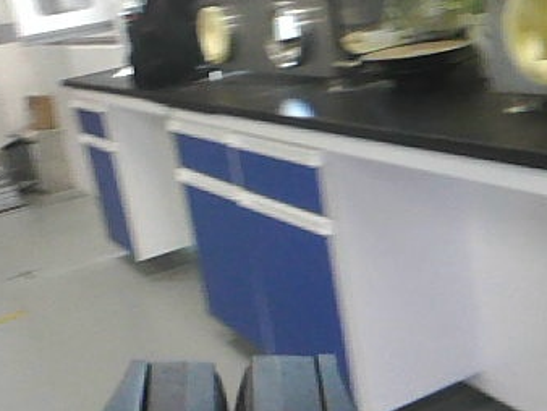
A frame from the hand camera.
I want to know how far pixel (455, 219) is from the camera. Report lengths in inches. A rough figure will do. 68 inches.
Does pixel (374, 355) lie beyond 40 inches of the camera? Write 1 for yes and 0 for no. 1
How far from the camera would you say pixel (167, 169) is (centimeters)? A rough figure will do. 292 centimeters.
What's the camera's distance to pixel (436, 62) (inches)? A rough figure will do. 61 inches.
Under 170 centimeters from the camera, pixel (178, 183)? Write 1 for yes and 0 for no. 0
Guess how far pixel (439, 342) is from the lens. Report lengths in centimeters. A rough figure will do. 179 centimeters.
